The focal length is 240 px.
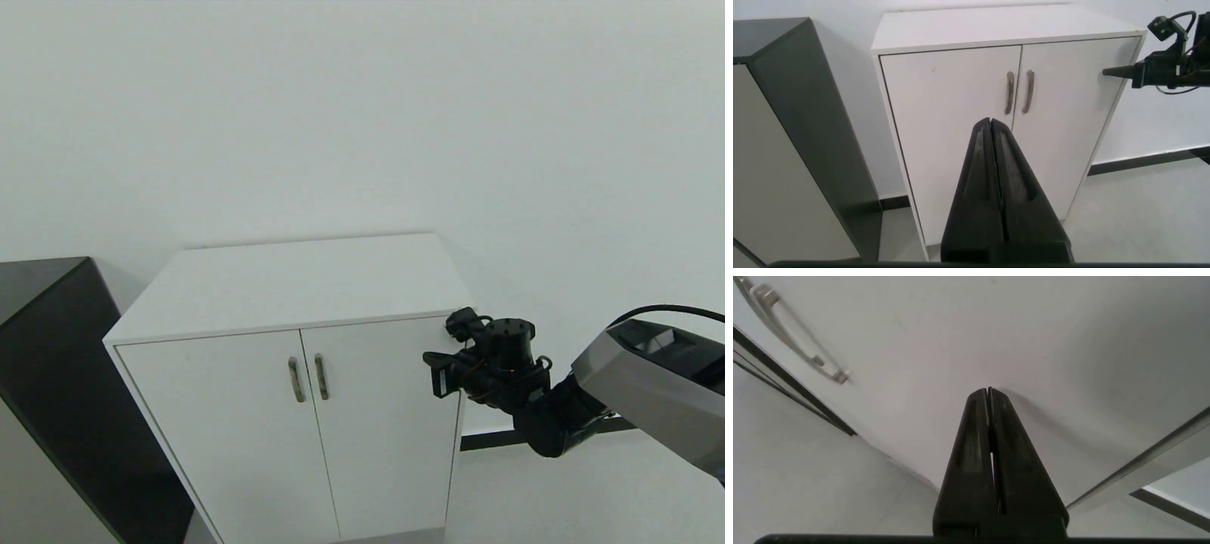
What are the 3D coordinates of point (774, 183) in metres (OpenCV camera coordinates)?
(-0.407, 0.095, 0.498)

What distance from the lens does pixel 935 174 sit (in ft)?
1.871

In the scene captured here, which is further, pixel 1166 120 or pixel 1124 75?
pixel 1166 120

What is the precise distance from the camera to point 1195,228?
0.970 m

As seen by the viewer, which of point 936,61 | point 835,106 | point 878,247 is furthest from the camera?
point 878,247

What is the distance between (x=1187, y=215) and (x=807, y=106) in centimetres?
140.4

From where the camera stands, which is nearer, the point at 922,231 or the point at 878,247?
the point at 922,231

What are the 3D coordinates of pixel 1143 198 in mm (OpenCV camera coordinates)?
(752, 265, 1046)

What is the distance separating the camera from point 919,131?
490mm

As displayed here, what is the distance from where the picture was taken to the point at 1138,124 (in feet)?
3.417

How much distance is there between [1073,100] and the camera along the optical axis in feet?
1.748

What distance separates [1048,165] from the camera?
26.12 inches

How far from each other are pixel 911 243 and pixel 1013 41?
0.791m

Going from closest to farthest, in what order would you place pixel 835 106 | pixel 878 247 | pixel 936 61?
pixel 936 61 → pixel 835 106 → pixel 878 247

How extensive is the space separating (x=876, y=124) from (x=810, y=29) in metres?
0.309

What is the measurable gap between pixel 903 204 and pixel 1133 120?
1032mm

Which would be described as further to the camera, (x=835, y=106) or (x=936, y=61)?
(x=835, y=106)

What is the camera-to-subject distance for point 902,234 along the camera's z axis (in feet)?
3.018

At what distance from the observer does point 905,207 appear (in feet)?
3.307

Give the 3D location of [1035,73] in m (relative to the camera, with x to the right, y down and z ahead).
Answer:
(0.125, -0.124, 0.470)

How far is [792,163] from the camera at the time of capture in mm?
478

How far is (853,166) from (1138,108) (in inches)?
42.72

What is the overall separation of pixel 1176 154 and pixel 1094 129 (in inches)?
37.45
